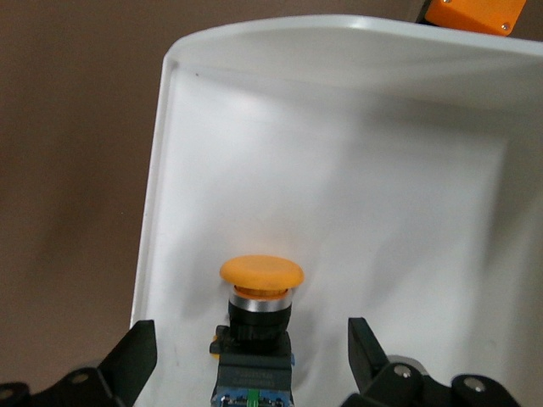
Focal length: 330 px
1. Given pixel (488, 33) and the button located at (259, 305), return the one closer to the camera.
It looks like the button located at (259, 305) is nearer.
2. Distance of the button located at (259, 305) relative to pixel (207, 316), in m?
Around 0.046 m.
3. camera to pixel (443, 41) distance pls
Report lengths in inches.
The camera is 4.3 in from pixel (443, 41).
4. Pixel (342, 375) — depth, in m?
The camera is 0.178 m from pixel (342, 375).
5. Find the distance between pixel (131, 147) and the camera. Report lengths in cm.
38.0 cm, roughly.
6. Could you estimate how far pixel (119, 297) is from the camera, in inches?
15.4 in, roughly.
